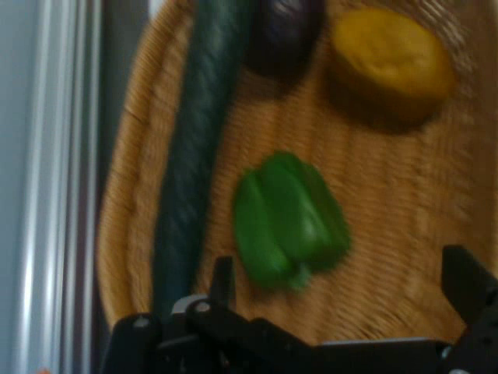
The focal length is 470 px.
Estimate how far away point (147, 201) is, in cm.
36.7
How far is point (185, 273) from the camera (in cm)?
29.2
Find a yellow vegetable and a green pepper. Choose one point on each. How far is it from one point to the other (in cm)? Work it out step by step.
Yellow vegetable: pixel (394, 63), depth ≈ 30.5 cm
Green pepper: pixel (289, 220), depth ≈ 30.2 cm
Offset across the image ≈ 12.2 cm
Depth offset = 30.5 - 30.2 = 0.3 cm
Straight-line distance = sqrt(offset across the image^2 + depth offset^2) = sqrt(12.2^2 + 0.3^2) = 12.2 cm
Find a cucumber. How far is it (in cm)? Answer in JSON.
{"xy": [194, 157], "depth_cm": 29.2}
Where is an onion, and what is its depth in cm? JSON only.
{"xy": [284, 35], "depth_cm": 34.0}
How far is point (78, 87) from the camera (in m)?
0.497
